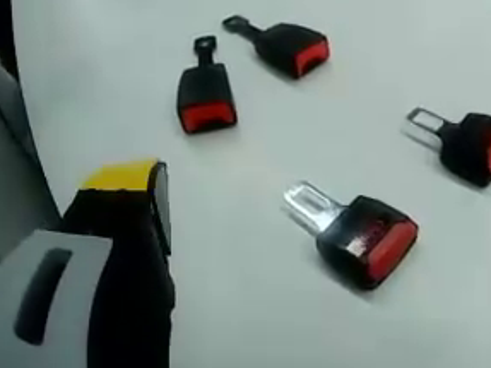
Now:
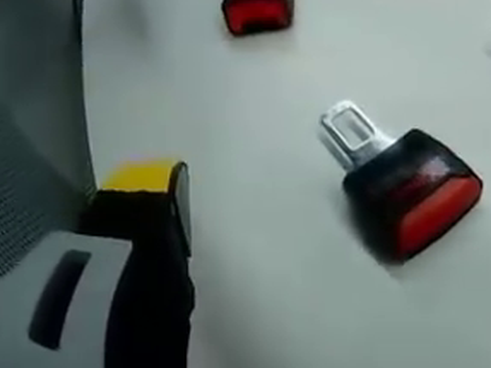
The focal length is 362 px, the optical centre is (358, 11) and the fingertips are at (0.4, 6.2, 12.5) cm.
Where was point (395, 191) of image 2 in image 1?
[356, 240]
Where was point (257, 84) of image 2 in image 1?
[218, 175]
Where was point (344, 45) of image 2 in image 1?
[285, 137]
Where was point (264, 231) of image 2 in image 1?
[257, 291]
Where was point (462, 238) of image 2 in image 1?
[410, 273]
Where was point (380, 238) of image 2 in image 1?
[349, 280]
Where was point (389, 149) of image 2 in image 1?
[344, 212]
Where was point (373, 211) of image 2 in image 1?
[342, 259]
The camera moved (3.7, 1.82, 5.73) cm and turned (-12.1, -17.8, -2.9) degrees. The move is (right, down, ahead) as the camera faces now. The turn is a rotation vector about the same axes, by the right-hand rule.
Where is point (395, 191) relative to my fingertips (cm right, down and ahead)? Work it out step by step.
In image 1: (356, 240)
Lens distortion: too large to triangulate
Estimated depth ~ 13.2 cm
Right of the camera ~ 1.5 cm
Down from the camera ~ 7.2 cm
From the fingertips = (right, down, depth) - fingertips = (1.5, 7.2, 13.2) - (0.4, 6.2, 12.5) = (1.1, 1.0, 0.7) cm
Would closing now pinch that exact spot? maybe
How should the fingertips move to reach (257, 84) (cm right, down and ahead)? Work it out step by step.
In image 1: (218, 175)
Lens distortion: too large to triangulate
Estimated depth ~ 22.8 cm
Right of the camera ~ -6.6 cm
Down from the camera ~ 4.8 cm
From the fingertips = (right, down, depth) - fingertips = (-6.6, 4.8, 22.8) - (0.4, 6.2, 12.5) = (-7.0, -1.4, 10.3) cm
Would closing now pinch that exact spot? no
